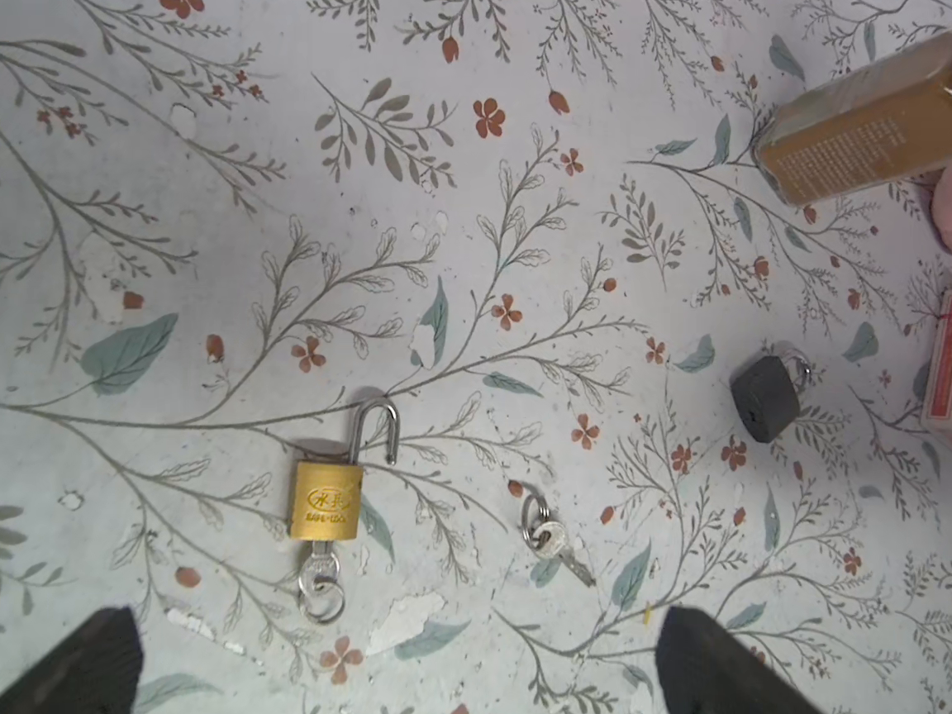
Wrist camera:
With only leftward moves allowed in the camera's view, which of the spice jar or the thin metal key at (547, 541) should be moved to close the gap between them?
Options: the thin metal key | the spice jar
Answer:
the spice jar
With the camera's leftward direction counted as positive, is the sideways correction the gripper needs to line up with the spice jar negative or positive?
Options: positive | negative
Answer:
negative
